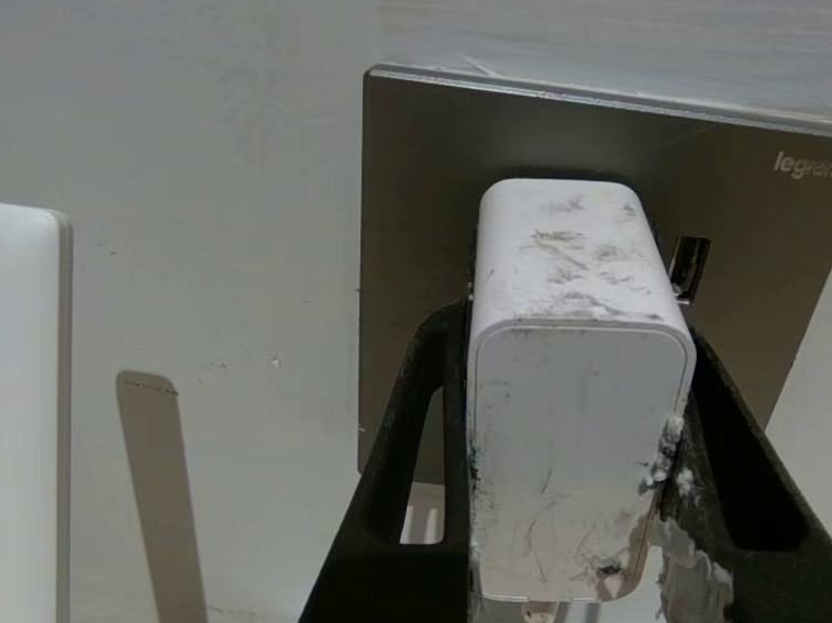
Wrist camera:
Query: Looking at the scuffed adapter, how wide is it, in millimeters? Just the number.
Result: 31
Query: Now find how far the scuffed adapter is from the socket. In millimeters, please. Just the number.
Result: 60
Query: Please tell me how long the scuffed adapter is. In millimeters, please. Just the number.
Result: 73
